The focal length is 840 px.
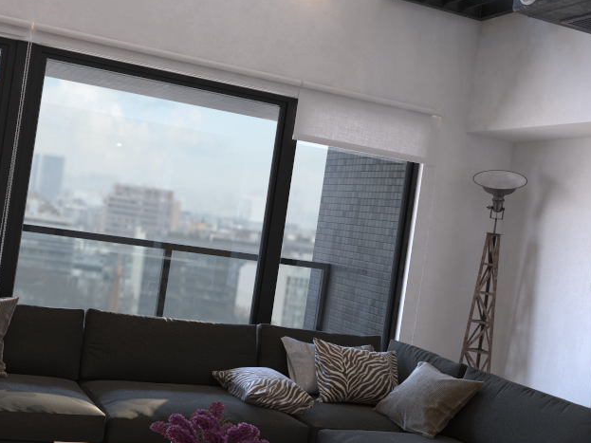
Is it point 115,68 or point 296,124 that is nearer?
point 115,68

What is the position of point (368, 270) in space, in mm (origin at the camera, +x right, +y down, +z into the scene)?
(472, 321, 5522)

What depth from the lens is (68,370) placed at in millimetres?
4109

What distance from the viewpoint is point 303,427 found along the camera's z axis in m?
3.91

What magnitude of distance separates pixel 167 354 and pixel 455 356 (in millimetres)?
2252

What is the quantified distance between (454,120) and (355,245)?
107cm

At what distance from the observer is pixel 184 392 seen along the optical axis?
407 centimetres

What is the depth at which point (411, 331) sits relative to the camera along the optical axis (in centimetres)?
558

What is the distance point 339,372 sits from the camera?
4386 mm

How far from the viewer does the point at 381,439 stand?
373cm

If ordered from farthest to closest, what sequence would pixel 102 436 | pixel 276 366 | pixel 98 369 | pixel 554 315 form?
1. pixel 554 315
2. pixel 276 366
3. pixel 98 369
4. pixel 102 436

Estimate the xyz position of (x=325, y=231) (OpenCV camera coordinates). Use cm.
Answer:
(19, 7, 538)

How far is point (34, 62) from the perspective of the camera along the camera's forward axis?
178 inches

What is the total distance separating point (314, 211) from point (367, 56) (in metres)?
1.03

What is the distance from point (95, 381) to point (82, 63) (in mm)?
1781

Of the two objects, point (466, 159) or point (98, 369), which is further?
point (466, 159)

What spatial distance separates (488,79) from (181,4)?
2.06 metres

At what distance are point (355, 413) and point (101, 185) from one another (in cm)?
190

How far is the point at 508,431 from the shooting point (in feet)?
12.3

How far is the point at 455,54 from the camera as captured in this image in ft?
18.5

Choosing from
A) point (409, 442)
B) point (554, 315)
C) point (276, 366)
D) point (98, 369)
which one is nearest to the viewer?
point (409, 442)

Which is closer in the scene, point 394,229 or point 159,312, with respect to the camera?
point 159,312

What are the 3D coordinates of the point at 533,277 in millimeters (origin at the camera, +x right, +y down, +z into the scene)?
(1519, 358, 5502)
